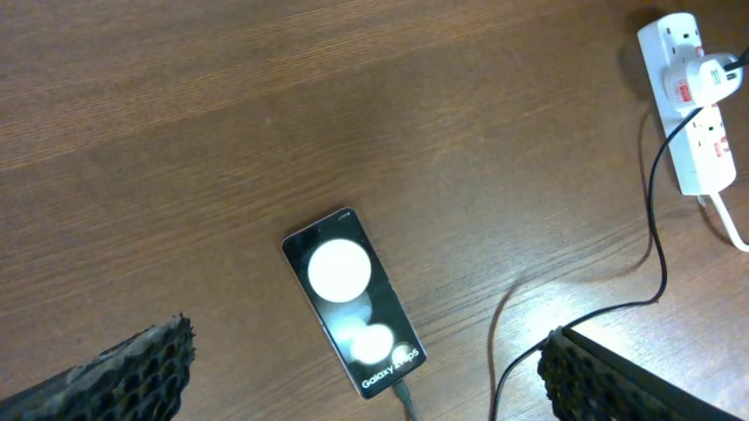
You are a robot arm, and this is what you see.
Q: What's the minimum gripper opening that fits around the phone seen at (x=329, y=250) in meters? Leave out the unit.
A: 0.070
Q: Give me a length estimate for the phone seen at (x=329, y=250). [meters] Leave out the unit.
A: 0.163
